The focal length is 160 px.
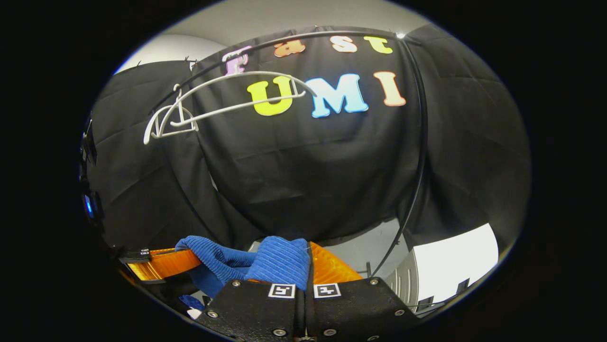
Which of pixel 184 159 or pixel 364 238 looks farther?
pixel 364 238

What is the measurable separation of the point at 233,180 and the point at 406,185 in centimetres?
115.1

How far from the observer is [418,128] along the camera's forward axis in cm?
73.3

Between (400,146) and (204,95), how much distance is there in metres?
1.336

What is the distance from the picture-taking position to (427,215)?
2.477 ft

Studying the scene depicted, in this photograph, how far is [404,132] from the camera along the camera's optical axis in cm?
76.7

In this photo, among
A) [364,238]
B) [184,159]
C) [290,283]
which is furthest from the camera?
[364,238]

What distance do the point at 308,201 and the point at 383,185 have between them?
0.488 meters

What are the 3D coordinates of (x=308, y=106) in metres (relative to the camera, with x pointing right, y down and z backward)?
(0.021, -0.438, -0.774)

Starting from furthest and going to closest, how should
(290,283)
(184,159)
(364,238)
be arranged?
(364,238) → (184,159) → (290,283)

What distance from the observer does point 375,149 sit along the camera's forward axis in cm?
77.2

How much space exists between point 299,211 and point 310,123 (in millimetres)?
575

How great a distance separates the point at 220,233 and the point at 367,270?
98.5 centimetres

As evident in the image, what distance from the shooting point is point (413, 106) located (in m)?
0.688

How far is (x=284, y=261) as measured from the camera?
0.104 m

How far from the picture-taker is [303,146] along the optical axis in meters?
0.796

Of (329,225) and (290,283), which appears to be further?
(329,225)

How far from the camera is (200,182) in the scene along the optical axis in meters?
0.788

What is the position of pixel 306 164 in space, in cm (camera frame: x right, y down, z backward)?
(1.0, -6.5, -80.7)

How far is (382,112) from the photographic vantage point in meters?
0.733

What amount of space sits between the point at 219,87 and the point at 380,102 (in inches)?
41.34

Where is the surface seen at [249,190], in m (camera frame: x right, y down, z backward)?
(-0.340, 0.111, -0.890)
